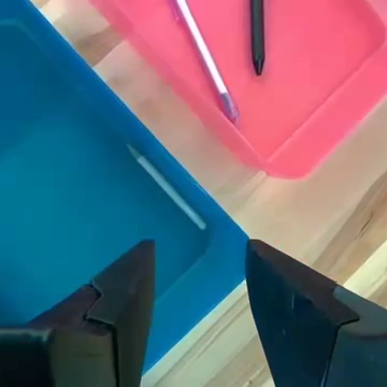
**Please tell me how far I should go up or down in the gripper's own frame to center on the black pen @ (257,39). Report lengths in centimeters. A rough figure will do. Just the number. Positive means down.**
-8

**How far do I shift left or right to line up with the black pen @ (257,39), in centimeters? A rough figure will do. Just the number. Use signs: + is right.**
+5

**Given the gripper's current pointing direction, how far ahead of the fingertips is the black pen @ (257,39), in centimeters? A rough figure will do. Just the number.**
20

